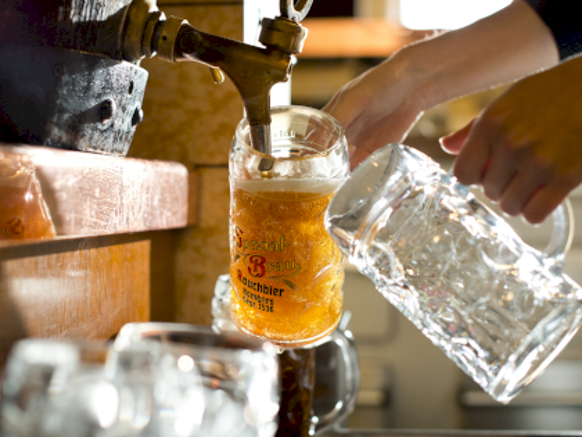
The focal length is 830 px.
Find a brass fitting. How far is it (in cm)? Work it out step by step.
Position in the image: (227, 52)
Endpoints: (118, 38), (300, 52)
Size in pixels = sqrt((300 - 118)^2 + (52 - 38)^2) = 183 px
Actual size ≈ 14.2 cm
Depth = focal length * actual size / size in pixels = 830 * 14.2 / 183 = 64.4 cm
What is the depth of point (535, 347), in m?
0.603
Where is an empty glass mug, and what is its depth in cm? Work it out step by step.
Position in the image: (459, 269)
Endpoints: (351, 175), (559, 353)
Size in pixels = sqrt((559 - 351)^2 + (353 - 175)^2) = 274 px
Actual size ≈ 20.3 cm
Depth = focal length * actual size / size in pixels = 830 * 20.3 / 274 = 61.5 cm
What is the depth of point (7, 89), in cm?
62.9
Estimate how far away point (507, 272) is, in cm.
62.0
